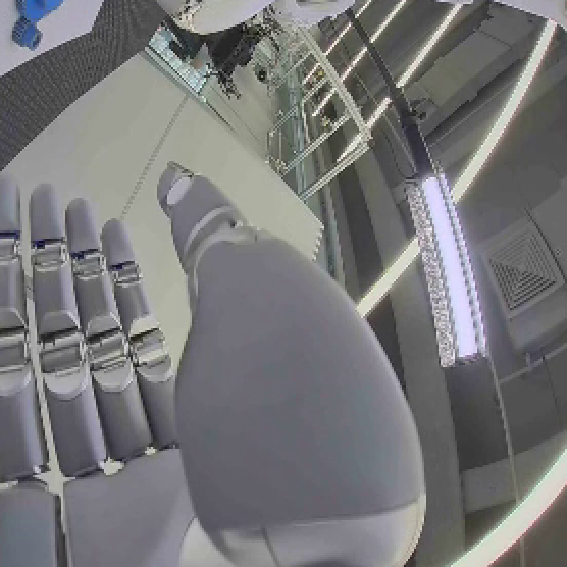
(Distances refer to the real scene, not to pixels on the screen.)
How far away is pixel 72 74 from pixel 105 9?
91 mm

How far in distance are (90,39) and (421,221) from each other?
734 millimetres

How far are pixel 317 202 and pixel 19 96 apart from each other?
294.4 cm

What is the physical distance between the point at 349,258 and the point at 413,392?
1.23 meters

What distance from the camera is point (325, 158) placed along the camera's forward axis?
119.94 inches

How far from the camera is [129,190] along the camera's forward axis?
2.893 ft

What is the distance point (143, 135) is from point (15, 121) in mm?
849

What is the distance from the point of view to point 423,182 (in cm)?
67.0

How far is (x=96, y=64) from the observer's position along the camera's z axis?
0.31m

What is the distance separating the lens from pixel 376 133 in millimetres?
3018

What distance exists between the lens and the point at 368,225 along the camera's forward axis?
2862 millimetres

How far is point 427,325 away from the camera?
7.201 feet

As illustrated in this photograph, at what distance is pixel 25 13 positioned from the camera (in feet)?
0.33

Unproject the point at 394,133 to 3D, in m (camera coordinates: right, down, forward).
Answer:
(1.229, -1.230, 2.707)

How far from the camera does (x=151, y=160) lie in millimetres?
949

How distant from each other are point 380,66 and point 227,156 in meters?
0.74

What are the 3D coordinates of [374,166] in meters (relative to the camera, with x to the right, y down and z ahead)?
(1.054, -1.026, 2.975)

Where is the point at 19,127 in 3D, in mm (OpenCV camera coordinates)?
(-290, -150, 192)
